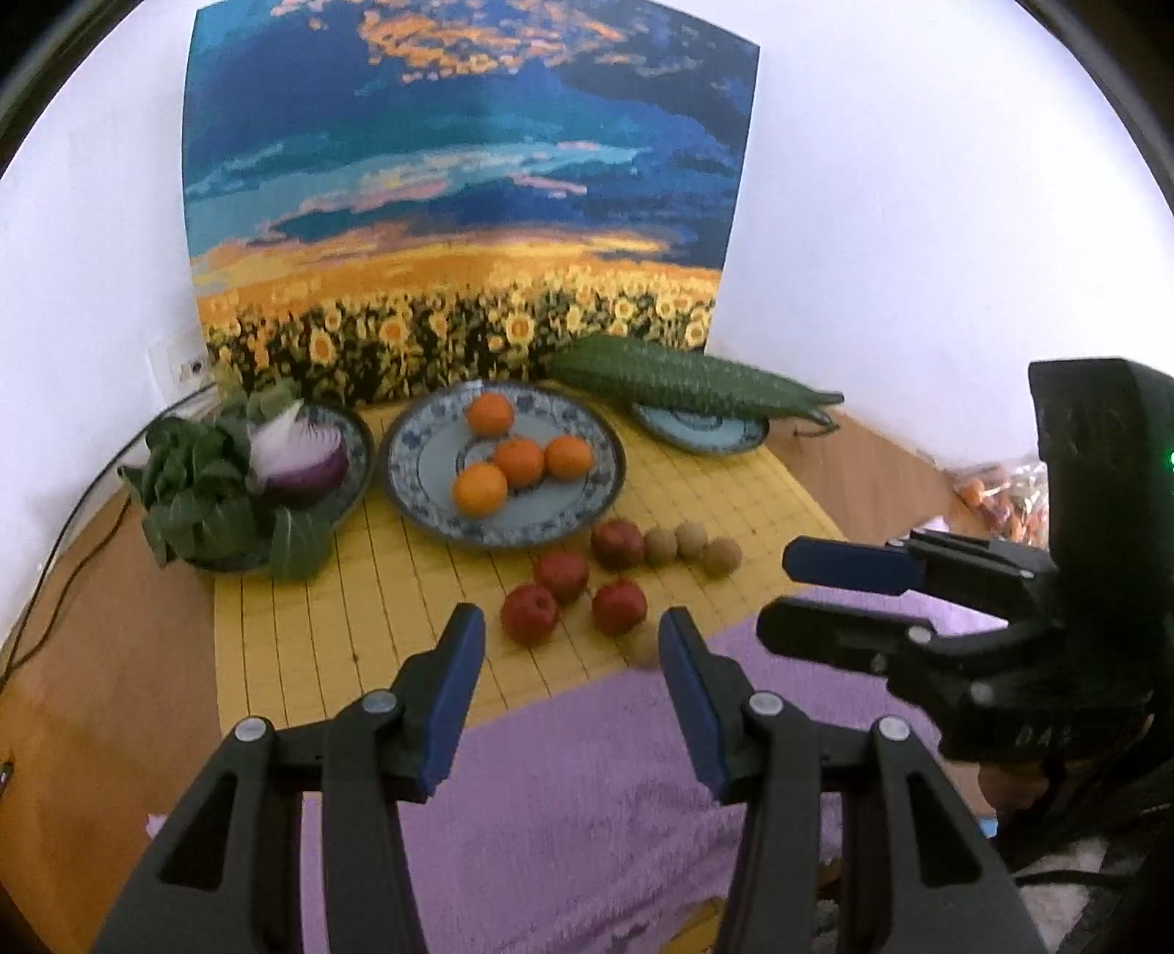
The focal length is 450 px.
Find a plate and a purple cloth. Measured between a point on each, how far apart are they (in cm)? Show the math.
Plate: at (430, 445), depth ≈ 32.7 cm
Purple cloth: at (572, 829), depth ≈ 16.6 cm
Offset in the image plane ≈ 22.0 cm
Depth offset = 32.7 - 16.6 = 16.1 cm
Distance = sqrt(offset in the image plane^2 + depth offset^2) = sqrt(22.0^2 + 16.1^2) = 27.3 cm
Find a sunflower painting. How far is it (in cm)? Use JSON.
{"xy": [425, 194], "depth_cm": 26.8}
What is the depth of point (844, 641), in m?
0.10
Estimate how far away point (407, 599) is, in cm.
24.7
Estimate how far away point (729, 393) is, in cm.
36.7
